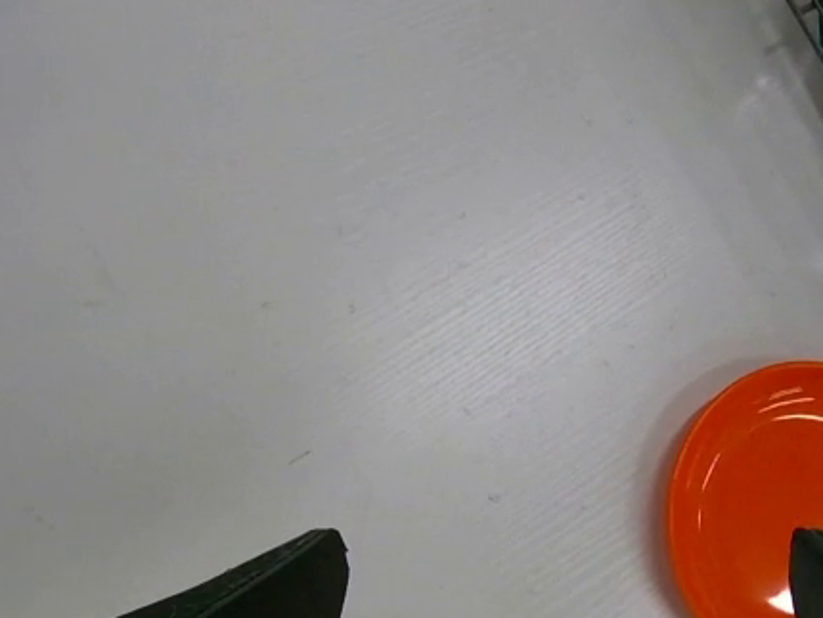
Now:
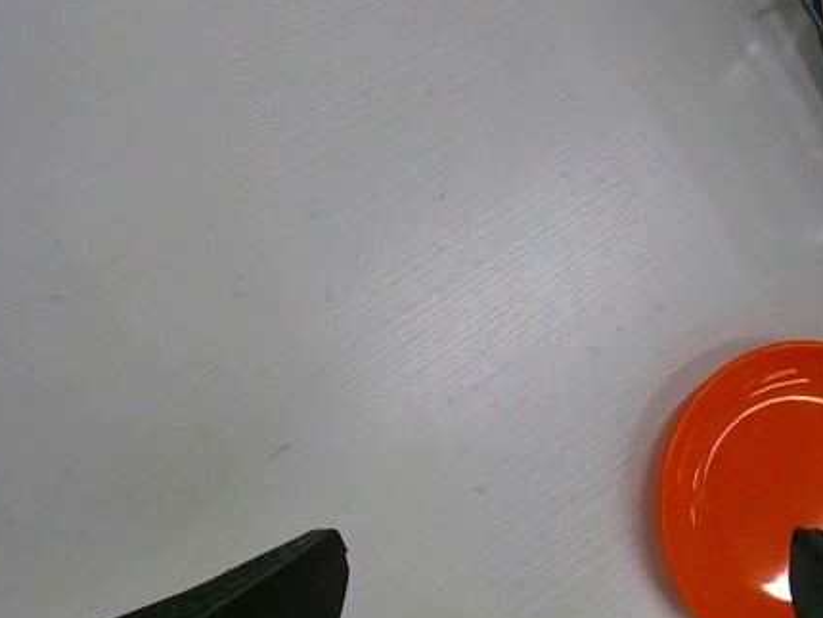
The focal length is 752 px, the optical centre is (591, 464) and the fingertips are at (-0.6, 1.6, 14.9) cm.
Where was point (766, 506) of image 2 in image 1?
[770, 520]
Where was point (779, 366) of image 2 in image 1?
[785, 385]
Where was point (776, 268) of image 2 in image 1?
[782, 291]
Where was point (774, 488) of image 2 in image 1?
[778, 504]
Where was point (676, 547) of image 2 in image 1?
[682, 558]
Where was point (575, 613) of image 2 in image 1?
out of view
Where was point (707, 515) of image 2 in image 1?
[713, 528]
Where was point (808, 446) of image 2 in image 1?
[812, 463]
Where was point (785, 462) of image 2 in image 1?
[789, 478]
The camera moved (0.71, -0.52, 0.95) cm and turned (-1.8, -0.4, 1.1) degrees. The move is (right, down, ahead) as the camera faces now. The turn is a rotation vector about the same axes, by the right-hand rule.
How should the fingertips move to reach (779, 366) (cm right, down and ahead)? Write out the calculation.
Match in image 1: (785, 385)
Lens distortion: small, but the point shifts too little to triangulate reliably
Estimated depth ≈ 34.4 cm
Right of the camera = (x - centre x) · depth / focal length = (779 - 591) · 34.4 / 752 = 8.6 cm
Down from the camera = (y - centre y) · depth / focal length = (366 - 464) · 34.4 / 752 = -4.5 cm
Offset = (right, down, depth) - fingertips = (8.6, -4.5, 34.4) - (-0.6, 1.6, 14.9) = (9.2, -6.1, 19.5) cm
Between the fingers? no
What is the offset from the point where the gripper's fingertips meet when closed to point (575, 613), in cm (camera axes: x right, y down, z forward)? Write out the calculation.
Match in image 1: out of view, so can't triangulate
Estimated depth ≈ 32.7 cm
Right of the camera = (x - centre x) · depth / focal length = (575 - 591) · 32.7 / 752 = -0.7 cm
Down from the camera = (y - centre y) · depth / focal length = (613 - 464) · 32.7 / 752 = 6.5 cm
Offset = (right, down, depth) - fingertips = (-0.7, 6.5, 32.7) - (-0.6, 1.6, 14.9) = (-0.1, 4.9, 17.8) cm
Between the fingers? no
